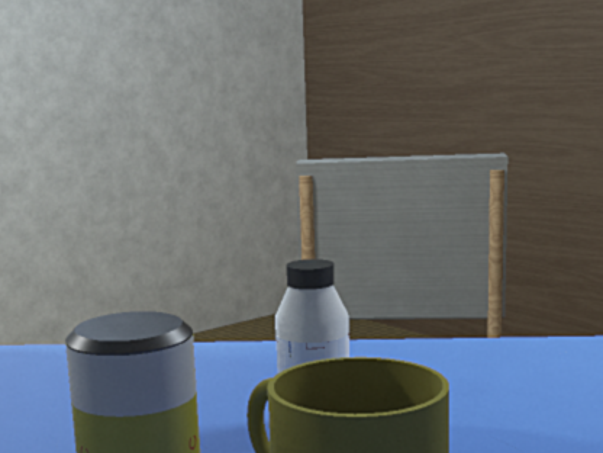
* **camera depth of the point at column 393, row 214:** 203.0 cm
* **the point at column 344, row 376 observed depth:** 51.7 cm
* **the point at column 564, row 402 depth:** 67.6 cm
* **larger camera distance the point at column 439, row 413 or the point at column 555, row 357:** The point at column 555, row 357
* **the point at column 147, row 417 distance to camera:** 38.6 cm
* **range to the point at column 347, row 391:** 51.9 cm
